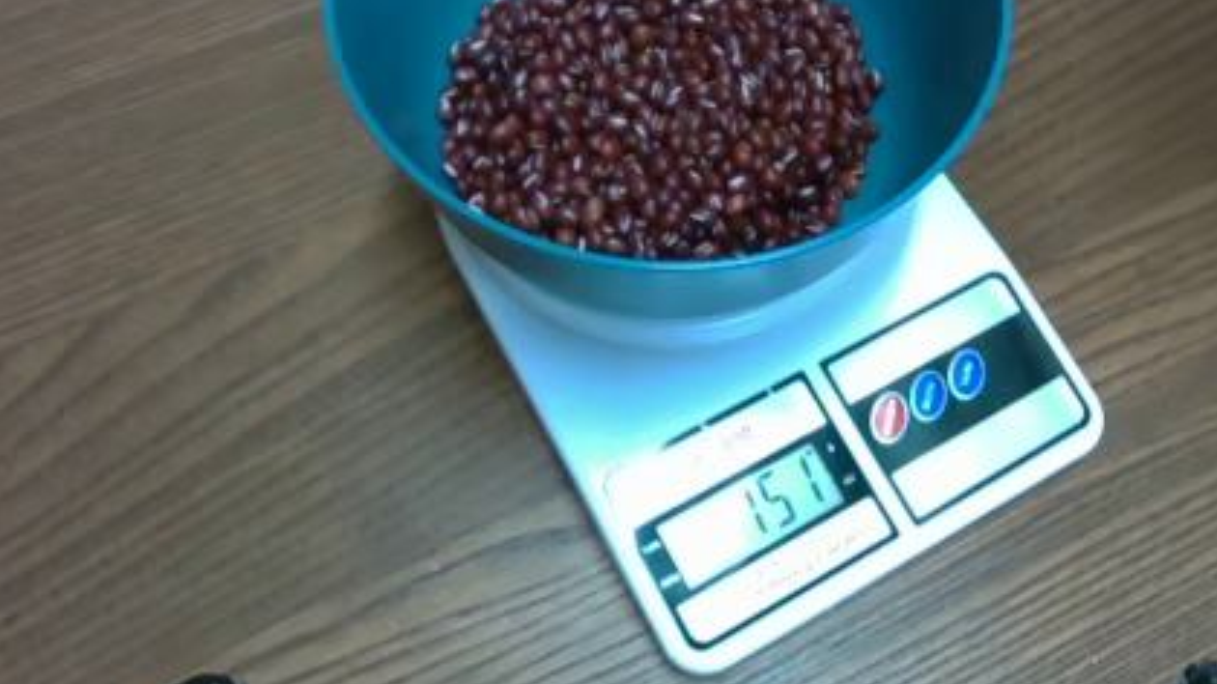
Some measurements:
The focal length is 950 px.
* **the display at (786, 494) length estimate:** 5.1cm
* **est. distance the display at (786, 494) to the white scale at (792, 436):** 1.7cm
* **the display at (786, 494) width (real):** 2.0cm
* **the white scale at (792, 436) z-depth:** 27.3cm
